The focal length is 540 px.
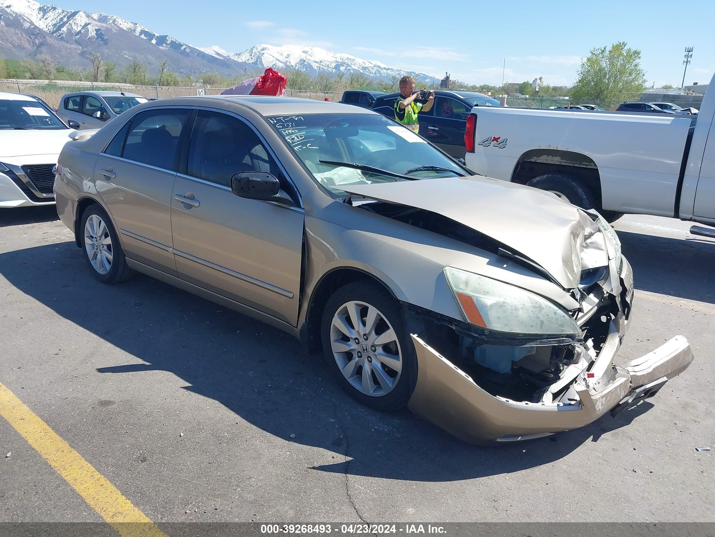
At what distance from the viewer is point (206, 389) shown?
346 centimetres

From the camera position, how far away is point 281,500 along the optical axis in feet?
8.27

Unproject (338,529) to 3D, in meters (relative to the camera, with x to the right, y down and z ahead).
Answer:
(-0.08, 1.13, 2.36)

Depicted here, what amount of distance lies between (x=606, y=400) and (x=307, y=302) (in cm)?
175

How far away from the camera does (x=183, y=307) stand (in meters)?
4.73

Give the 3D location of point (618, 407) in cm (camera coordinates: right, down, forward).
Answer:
(137, 73, 284)

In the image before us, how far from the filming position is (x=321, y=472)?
2.72 meters

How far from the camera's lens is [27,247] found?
633 cm

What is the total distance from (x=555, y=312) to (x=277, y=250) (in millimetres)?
1717

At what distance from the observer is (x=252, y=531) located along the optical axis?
2.34m

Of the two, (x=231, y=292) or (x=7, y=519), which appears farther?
(x=231, y=292)

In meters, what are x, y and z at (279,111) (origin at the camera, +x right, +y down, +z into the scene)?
(-0.57, -1.15, 3.96)

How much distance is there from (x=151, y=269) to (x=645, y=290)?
4759mm

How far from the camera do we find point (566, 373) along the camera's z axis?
289 centimetres

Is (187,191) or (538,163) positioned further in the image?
(538,163)

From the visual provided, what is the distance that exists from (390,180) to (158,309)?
2.35 metres

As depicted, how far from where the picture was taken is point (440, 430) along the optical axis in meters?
3.09

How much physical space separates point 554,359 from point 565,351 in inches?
3.6

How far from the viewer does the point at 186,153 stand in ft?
13.7

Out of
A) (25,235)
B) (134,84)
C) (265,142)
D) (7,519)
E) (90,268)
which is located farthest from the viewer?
(134,84)

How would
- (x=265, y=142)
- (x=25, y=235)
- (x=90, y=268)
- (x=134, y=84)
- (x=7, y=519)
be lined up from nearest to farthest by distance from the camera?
(x=7, y=519) < (x=265, y=142) < (x=90, y=268) < (x=25, y=235) < (x=134, y=84)

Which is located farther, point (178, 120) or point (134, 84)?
point (134, 84)

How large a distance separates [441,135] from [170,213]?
10.2 meters
